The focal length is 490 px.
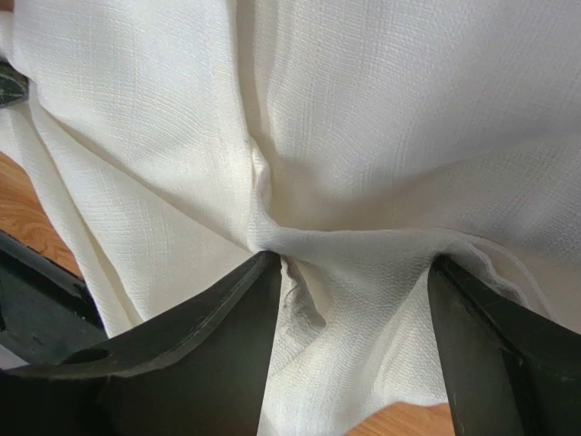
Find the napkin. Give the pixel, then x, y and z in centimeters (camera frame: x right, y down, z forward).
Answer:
[568,81], at (6.0, -2.9, 9.8)

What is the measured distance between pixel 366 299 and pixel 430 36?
7.8 cm

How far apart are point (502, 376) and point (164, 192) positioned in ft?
0.43

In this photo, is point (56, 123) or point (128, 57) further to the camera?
point (56, 123)

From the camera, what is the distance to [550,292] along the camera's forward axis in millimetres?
127

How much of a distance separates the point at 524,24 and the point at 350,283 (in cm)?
8.4

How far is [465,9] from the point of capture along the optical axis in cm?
10.3

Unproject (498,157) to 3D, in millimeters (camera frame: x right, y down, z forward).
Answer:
(52, -15, 118)

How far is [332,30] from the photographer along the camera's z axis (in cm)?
12.4

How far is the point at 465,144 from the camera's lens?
11.9cm

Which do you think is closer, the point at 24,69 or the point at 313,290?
the point at 313,290

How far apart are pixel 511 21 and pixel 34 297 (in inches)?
13.86

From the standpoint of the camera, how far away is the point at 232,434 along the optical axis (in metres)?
0.10

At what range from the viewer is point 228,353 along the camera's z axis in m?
0.10

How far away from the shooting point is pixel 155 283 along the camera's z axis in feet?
0.61

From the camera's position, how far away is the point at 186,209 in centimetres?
17.8

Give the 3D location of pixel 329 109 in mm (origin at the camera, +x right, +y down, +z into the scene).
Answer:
(11, -30, 134)

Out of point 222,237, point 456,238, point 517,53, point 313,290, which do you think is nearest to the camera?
point 517,53
